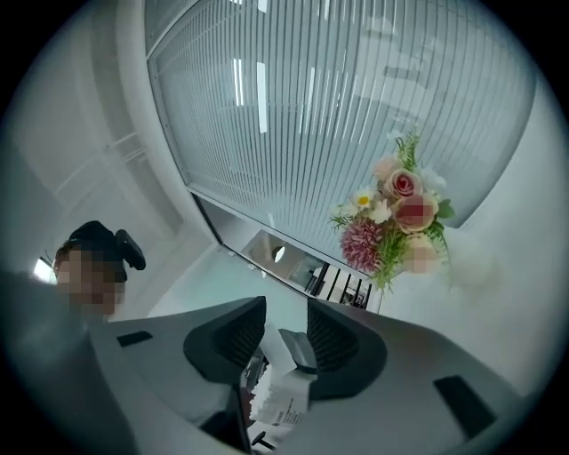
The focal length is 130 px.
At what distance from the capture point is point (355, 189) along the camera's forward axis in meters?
0.366

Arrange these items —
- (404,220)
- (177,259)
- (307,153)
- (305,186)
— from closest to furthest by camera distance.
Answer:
(404,220), (307,153), (305,186), (177,259)

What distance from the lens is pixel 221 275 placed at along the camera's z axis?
146.9 centimetres

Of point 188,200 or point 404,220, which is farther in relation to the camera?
point 188,200

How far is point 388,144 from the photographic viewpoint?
23.8cm

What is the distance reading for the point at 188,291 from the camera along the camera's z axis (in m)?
1.312

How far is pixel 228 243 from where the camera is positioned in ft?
5.721

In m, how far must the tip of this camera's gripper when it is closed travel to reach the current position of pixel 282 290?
1.437

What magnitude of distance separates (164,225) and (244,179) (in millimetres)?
2179

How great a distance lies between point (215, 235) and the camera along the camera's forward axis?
1.592 metres

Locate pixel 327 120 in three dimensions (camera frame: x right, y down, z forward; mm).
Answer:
(109, -278, 277)

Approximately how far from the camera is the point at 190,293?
1.294 meters

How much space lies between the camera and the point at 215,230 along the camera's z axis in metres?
1.532

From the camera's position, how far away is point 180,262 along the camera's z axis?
1819mm

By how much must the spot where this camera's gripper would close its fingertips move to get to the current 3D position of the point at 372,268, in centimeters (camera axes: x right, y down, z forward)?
(9.9, -1.2, 1.6)

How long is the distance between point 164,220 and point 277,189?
7.688 feet

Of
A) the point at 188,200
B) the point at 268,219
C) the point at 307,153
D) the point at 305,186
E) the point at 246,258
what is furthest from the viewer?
the point at 246,258

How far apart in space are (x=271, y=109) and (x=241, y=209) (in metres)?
0.569

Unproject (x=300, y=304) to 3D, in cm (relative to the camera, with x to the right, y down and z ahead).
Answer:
(16.4, 79.4, 131.3)

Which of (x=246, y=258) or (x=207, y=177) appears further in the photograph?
(x=246, y=258)

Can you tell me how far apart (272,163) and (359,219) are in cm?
42.2

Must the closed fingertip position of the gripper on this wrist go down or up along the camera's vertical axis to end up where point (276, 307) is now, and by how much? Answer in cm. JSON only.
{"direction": "down", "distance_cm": 76.1}

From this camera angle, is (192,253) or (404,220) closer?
(404,220)

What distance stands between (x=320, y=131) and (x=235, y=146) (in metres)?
0.362

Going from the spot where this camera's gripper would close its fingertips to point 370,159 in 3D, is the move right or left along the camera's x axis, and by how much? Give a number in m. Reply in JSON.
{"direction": "right", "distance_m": 0.226}

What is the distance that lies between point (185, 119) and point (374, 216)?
944 mm

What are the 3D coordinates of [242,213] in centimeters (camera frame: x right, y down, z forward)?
(-26.1, -9.8, 80.3)
